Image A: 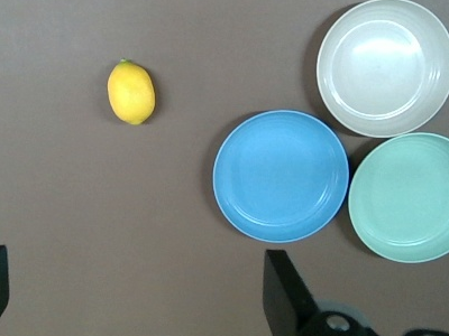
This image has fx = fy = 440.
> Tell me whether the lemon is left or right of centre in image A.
left
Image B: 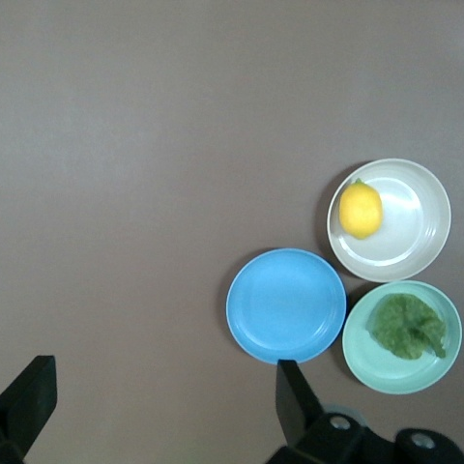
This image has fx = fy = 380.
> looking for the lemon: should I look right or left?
right
